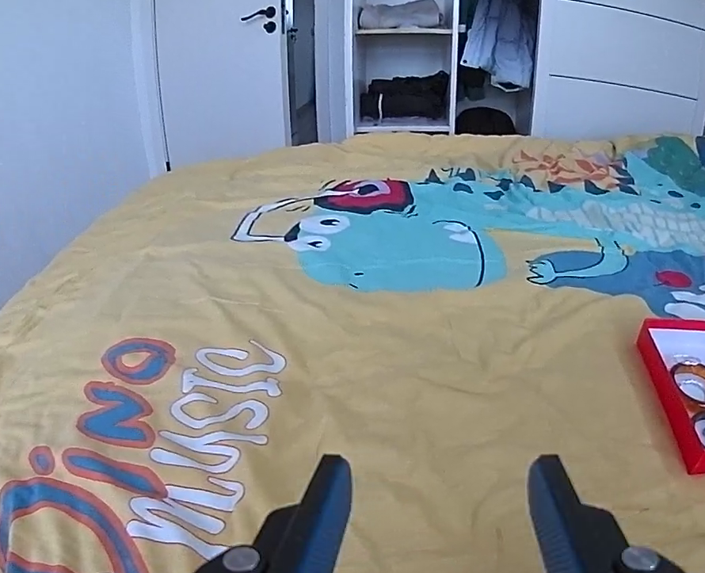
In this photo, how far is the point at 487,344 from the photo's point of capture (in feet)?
1.786

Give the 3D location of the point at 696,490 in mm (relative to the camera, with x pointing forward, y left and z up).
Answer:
(325, -302, -179)

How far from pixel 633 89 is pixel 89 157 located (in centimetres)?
222.5

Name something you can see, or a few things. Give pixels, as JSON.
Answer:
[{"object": "amber bangle", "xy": [699, 382]}]

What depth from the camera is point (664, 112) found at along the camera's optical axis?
149.9cm

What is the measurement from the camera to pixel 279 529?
0.089 metres

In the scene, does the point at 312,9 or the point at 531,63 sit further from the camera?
the point at 312,9

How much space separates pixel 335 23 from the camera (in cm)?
191.3

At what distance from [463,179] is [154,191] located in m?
0.783

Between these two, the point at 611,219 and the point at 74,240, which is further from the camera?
the point at 74,240

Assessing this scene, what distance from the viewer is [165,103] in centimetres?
224.1

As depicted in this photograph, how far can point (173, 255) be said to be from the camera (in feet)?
2.621

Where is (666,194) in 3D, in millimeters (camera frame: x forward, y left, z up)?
(970, -730, 241)

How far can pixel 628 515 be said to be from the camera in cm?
32.2

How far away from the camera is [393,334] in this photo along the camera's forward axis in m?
0.571

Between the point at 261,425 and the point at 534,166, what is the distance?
0.957 meters

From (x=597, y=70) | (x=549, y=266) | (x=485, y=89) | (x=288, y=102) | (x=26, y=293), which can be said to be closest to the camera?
(x=549, y=266)

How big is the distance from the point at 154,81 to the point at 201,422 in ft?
7.508
